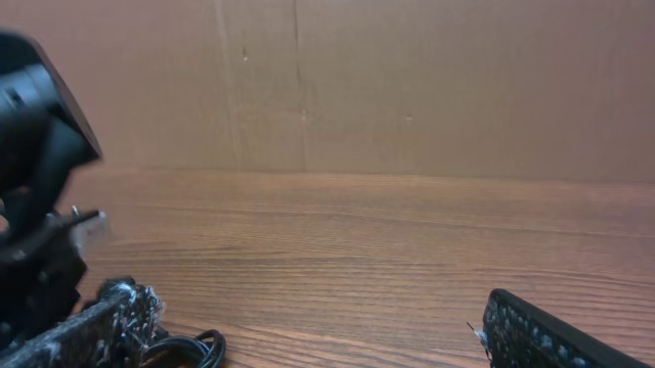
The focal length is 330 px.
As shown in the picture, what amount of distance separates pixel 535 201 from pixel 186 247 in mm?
512

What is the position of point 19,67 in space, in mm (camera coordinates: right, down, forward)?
(-128, -48, 139)

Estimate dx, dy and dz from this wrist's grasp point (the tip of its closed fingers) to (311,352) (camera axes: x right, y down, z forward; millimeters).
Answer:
(-11, 114, 195)

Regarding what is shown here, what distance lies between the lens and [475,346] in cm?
28.6

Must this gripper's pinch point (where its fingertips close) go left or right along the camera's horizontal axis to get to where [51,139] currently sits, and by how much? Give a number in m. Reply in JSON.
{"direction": "left", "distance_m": 0.121}

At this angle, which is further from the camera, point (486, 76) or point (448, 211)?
point (486, 76)

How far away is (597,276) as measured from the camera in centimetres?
35.3

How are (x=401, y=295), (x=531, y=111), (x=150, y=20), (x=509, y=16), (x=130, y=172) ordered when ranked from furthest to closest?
1. (x=130, y=172)
2. (x=150, y=20)
3. (x=531, y=111)
4. (x=509, y=16)
5. (x=401, y=295)

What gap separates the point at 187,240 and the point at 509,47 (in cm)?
55.4

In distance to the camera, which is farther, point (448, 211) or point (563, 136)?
point (563, 136)

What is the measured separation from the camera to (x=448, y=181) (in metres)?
0.58

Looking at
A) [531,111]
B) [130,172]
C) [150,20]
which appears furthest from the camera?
[130,172]

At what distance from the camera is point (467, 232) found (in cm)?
43.9

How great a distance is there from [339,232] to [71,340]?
400mm

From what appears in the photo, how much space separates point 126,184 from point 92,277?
0.969ft

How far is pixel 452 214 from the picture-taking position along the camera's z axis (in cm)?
48.4

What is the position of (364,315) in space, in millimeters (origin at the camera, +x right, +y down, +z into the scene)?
(39, 129, 323)

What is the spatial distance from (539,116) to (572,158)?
0.10m

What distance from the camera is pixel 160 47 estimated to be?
2.027ft

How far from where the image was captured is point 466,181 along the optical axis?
1.892ft

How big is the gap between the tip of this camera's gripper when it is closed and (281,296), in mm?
275

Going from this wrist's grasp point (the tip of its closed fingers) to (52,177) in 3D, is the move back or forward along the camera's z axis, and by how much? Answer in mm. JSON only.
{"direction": "forward", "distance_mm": 59}

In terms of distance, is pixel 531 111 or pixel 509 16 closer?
pixel 509 16

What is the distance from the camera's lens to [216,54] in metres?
0.60

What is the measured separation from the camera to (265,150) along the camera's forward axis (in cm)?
65.8

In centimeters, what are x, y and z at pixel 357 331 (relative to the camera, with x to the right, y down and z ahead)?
(3.0, 13.8, 30.7)

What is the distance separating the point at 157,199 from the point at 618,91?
0.76 meters
